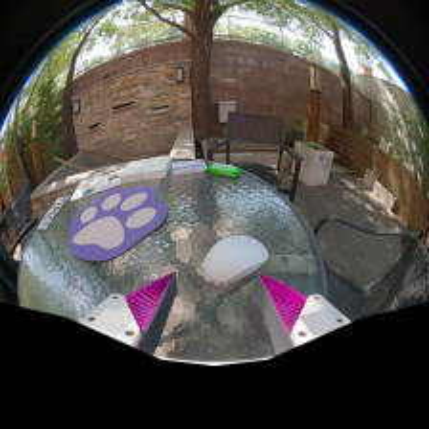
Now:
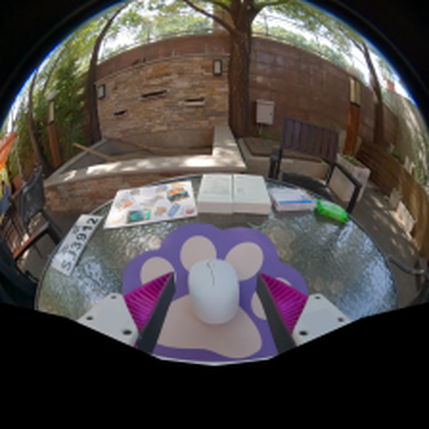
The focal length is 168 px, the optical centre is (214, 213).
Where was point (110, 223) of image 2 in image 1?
[72, 199]
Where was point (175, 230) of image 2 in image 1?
[104, 194]
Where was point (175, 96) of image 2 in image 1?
[142, 106]
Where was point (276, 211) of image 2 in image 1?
[172, 176]
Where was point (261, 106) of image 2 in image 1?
[223, 106]
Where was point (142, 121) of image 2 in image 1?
[114, 132]
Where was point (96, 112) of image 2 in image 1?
[73, 126]
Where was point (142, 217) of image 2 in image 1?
[91, 191]
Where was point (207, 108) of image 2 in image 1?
[172, 114]
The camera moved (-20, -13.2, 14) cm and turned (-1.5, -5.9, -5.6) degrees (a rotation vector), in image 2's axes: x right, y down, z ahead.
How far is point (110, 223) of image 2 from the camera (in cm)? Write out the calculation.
Match in image 1: (72, 199)
Lens distortion: too large to triangulate
Depth by eye ≈ 32.2 cm
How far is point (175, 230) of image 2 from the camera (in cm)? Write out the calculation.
Match in image 1: (104, 194)
Lens distortion: too large to triangulate
Depth by eye ≈ 30.5 cm
